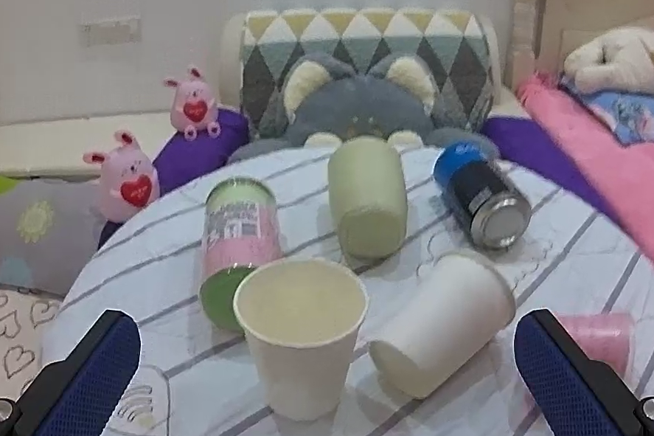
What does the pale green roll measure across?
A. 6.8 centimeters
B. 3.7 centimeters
A

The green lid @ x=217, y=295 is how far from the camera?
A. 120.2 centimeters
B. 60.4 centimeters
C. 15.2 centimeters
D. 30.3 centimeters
D

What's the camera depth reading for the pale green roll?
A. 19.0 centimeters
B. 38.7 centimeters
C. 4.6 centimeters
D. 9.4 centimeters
B

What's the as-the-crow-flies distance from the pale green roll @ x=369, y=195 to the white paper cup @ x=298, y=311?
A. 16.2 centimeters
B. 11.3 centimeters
A

